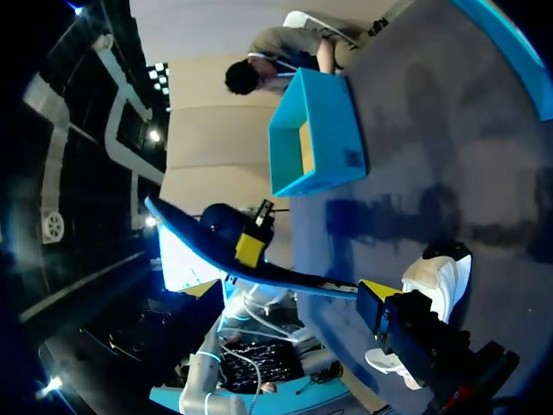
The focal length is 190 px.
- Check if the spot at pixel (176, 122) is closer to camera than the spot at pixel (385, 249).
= No
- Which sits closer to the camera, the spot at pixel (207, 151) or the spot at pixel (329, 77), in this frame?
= spot at pixel (329, 77)
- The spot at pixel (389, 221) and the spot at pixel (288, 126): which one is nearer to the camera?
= spot at pixel (389, 221)
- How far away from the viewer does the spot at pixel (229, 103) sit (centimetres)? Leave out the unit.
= 216.2
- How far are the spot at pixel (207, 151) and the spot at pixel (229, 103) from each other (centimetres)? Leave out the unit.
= 71.5
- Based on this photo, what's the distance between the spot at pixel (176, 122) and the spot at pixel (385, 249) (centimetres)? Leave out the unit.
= 257.7
